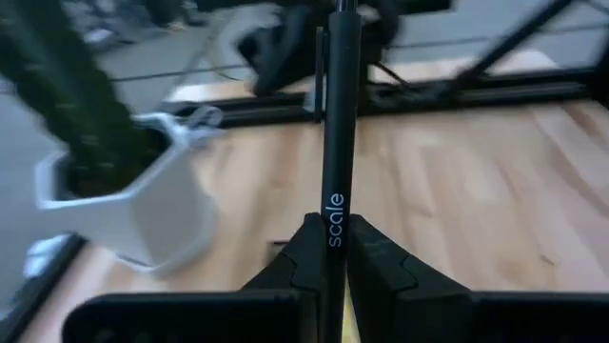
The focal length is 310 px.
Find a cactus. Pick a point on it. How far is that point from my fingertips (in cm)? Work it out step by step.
Where the fingertips would meet: at (335, 228), depth ~ 11.0 cm
Cactus: at (48, 63), depth ~ 21.8 cm
Forward = object depth - fingertip depth = 21.8 - 11.0 = 10.8 cm
Right of the fingertips ~ -19.6 cm
Down from the fingertips ~ -9.8 cm
Distance = sqrt(forward**2 + right**2 + down**2) = sqrt(10.8**2 + (-19.6)**2 + (-9.8)**2) = 24.4 cm
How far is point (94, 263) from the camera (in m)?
0.379
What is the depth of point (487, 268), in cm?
30.2
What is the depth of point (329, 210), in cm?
9.7
